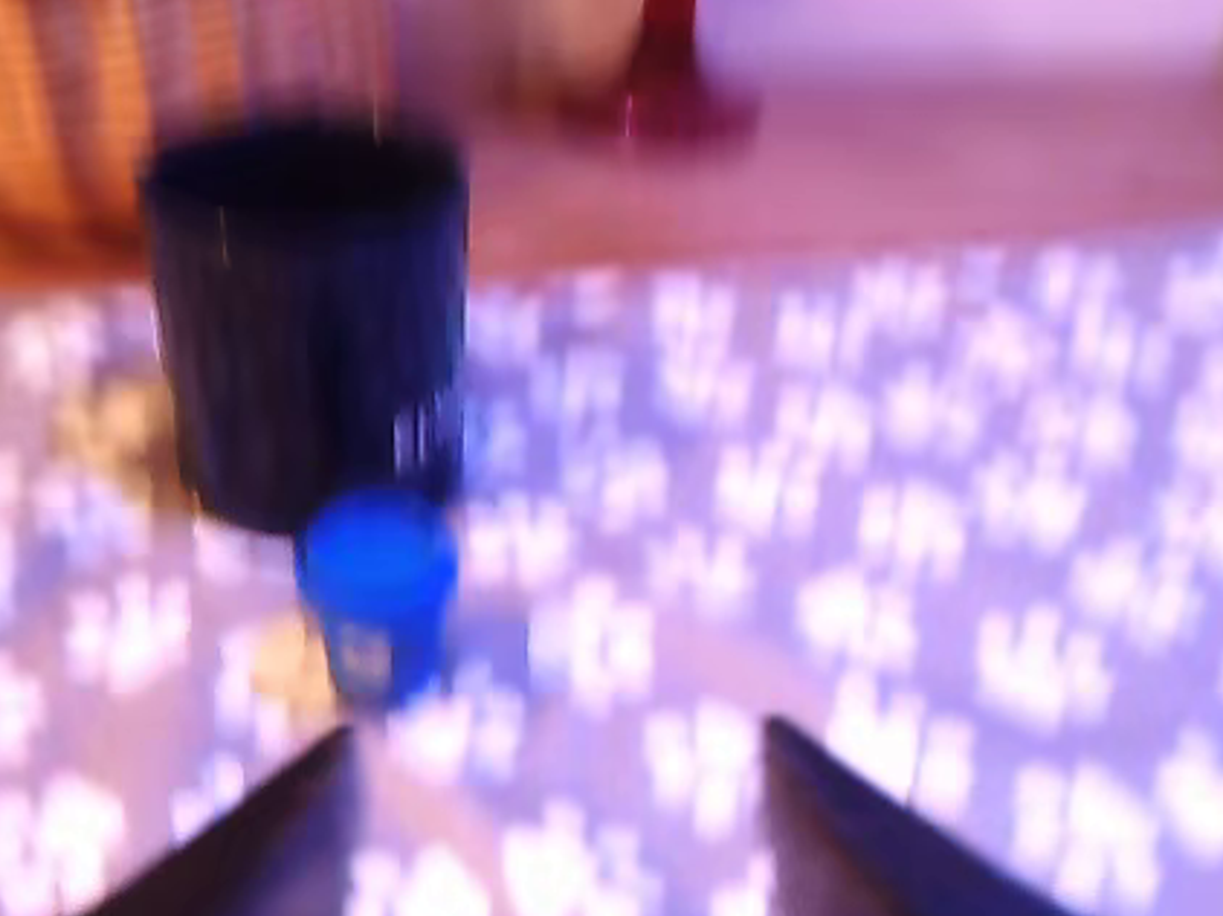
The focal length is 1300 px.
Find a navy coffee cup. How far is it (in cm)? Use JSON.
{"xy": [308, 242], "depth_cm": 29.0}
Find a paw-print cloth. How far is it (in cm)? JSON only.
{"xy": [1050, 526], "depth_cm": 35.7}
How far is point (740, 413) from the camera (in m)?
0.394
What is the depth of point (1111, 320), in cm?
44.1
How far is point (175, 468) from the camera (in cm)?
36.7
